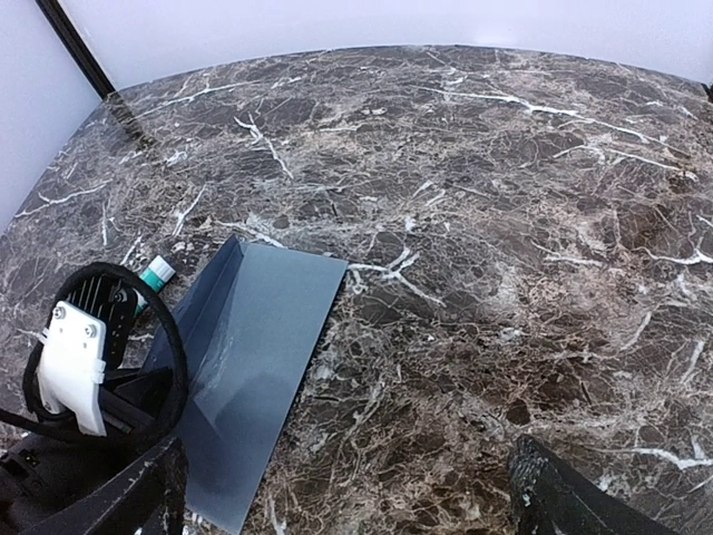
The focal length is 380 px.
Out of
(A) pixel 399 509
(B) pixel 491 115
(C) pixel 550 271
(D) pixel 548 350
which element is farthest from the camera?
(B) pixel 491 115

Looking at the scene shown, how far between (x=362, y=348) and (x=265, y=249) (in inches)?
4.95

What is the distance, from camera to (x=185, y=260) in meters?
0.344

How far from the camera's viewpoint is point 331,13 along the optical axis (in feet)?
1.602

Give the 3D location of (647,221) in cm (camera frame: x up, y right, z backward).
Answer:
(4.1, 26.0, -25.8)

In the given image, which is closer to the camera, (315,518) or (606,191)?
(315,518)

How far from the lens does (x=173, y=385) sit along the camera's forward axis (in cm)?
26.0

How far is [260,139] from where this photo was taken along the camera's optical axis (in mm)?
418

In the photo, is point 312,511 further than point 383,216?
No

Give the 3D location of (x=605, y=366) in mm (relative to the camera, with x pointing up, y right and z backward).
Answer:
(-66, 176, -213)

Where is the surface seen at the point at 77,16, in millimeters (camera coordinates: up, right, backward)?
(530, -565, -541)

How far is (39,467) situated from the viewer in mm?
133

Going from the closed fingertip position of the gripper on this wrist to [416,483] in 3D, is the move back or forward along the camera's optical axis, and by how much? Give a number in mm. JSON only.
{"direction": "forward", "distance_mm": 112}

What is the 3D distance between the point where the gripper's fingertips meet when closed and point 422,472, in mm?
144

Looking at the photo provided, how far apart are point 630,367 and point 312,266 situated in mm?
252

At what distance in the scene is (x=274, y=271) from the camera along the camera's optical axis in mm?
310

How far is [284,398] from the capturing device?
25.1cm

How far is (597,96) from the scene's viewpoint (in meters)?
0.350

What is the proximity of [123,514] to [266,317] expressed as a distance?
0.227 meters

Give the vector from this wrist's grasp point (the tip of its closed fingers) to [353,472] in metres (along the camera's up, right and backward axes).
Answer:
(-0.076, 0.004, -0.124)

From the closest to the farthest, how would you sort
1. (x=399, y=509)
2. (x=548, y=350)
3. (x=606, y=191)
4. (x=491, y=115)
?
(x=399, y=509) → (x=548, y=350) → (x=606, y=191) → (x=491, y=115)

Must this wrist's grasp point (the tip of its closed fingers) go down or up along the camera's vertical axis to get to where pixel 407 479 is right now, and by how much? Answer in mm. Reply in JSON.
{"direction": "down", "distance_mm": 78}

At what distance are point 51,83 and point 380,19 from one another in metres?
0.688

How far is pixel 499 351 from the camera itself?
0.238 m

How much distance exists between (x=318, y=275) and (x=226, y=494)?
0.583 ft

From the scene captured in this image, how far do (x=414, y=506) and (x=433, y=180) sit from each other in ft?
0.855

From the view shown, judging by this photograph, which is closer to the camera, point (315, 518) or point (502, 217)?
point (315, 518)
